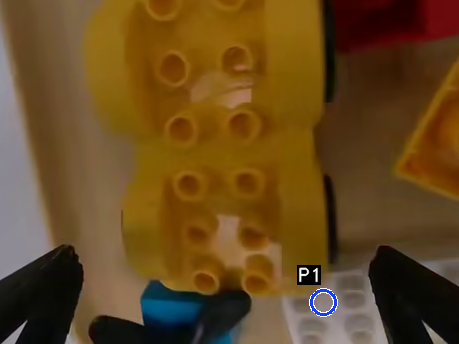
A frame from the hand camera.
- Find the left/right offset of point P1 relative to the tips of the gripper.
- Just about 3.6 centimetres right.
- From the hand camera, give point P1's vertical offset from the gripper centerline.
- Point P1 is 2.9 centimetres down.
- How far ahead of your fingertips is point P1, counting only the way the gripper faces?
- 1.0 centimetres from the fingertips.
